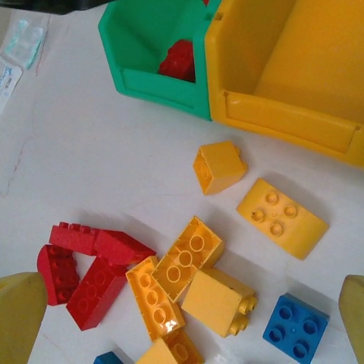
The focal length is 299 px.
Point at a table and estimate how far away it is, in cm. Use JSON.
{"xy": [100, 152], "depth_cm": 34.4}
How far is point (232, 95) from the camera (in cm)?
21.7
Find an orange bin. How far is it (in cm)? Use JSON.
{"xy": [304, 129], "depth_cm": 19.4}
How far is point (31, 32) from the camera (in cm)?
47.3
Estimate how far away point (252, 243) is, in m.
0.235
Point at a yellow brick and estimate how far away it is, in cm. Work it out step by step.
Pixel: (281, 217)
Opposite edges: (247, 194), (315, 243)
Apparent size = √((315 − 247)² + (243 − 194)²) = 84 px
Actual size ≈ 6.0 cm
Depth = focal length × actual size ÷ apparent size = 299 × 6.0 ÷ 84 = 21.4 cm
